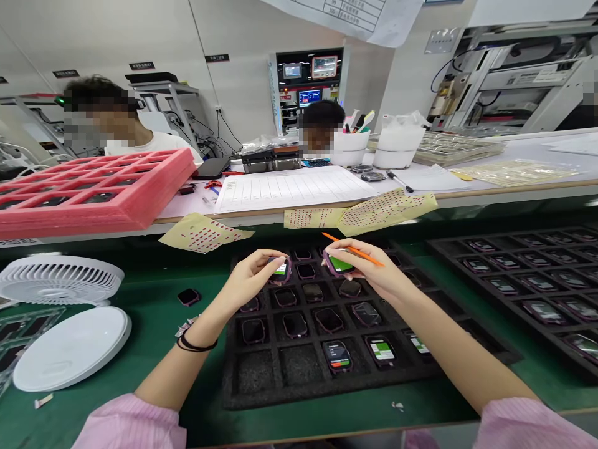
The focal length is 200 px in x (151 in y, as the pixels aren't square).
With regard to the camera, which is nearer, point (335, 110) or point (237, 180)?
point (237, 180)

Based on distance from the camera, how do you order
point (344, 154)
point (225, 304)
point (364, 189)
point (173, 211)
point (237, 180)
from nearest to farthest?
point (225, 304)
point (173, 211)
point (364, 189)
point (237, 180)
point (344, 154)

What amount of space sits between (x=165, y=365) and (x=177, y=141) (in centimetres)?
114.0

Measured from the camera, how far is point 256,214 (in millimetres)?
355

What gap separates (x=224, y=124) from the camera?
8.925 ft

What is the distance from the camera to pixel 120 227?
0.926 ft

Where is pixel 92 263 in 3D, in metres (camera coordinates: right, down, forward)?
(-0.368, 0.093, 0.315)

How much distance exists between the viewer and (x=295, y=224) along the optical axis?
1.302 feet

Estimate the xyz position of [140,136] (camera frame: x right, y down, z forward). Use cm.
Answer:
(-75.7, -55.8, 87.8)

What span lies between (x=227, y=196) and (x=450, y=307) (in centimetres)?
51.1

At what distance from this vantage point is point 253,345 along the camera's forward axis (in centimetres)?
32.0

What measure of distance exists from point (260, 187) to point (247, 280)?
0.268 m

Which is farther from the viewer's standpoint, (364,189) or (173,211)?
(364,189)

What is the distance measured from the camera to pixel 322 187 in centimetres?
42.0

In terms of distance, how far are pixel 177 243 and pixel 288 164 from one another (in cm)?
39.7

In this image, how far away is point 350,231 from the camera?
44.8 cm

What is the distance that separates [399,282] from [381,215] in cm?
20.3

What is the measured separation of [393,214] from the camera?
421mm

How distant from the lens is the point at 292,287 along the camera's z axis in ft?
1.413

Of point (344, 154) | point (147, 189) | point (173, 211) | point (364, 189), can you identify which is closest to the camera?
point (147, 189)

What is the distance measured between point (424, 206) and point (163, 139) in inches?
45.62

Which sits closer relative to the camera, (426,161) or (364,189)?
(364,189)

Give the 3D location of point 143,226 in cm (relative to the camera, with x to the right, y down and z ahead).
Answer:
(-25.7, 0.4, 30.3)
